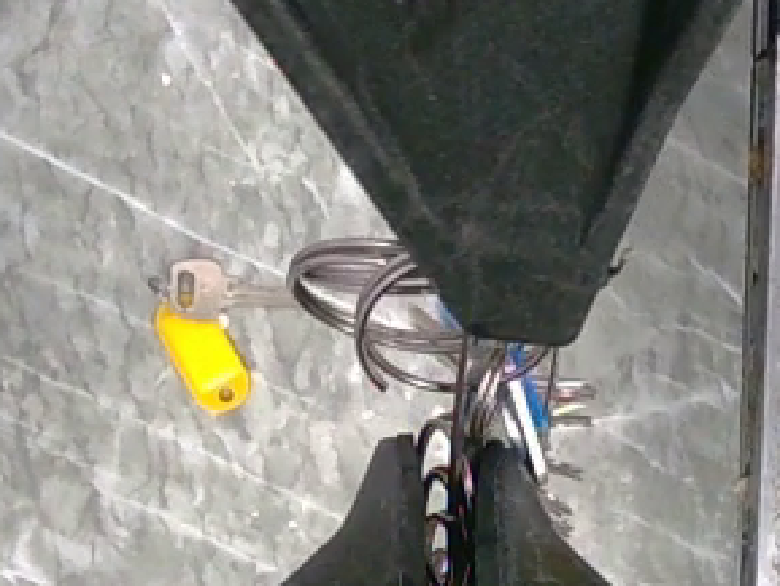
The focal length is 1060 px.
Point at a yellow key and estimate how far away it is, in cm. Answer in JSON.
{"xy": [206, 357], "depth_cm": 40.9}
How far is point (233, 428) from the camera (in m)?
0.41
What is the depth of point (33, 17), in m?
0.41
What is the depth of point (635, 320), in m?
0.45
